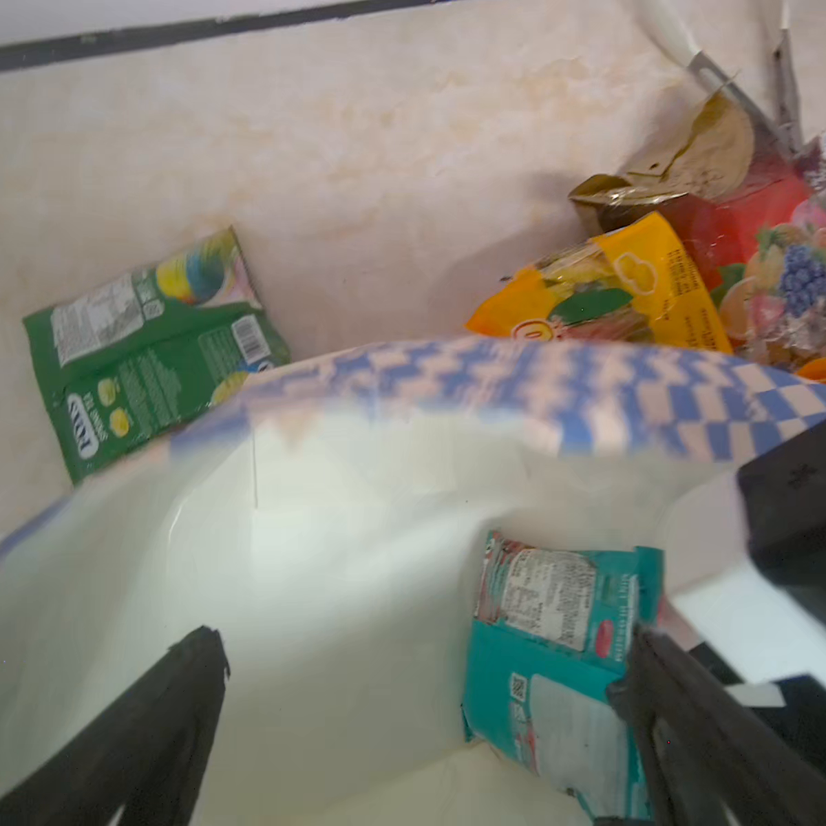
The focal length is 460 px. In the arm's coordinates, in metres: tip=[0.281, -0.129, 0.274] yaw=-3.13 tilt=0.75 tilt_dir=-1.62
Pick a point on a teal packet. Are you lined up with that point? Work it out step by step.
Teal packet: pixel (553, 644)
Spot straight below the gripper: (395, 569)
Gap right in the picture ≈ 0.091 m
Gap up in the picture ≈ -0.035 m
Picture right, in the arm's axes = (cos(yaw), sin(yaw)) = (cos(-3.13), sin(-3.13)) = (-1.000, -0.012)
Picture up, in the arm's axes = (-sin(yaw), cos(yaw)) = (0.012, -1.000)
Move = gap right · picture right + gap up · picture up = 0.091 · (-1.000, -0.012) + (-0.035) · (0.012, -1.000) = (-0.091, 0.034) m
Target = tip + move = (0.281, -0.129) + (-0.091, 0.034) = (0.190, -0.095) m
Distance to move = √((-0.091)² + 0.034²) = 0.097 m
Lined up (within 0.02 m)? 0.097 ≥ 0.02, so no
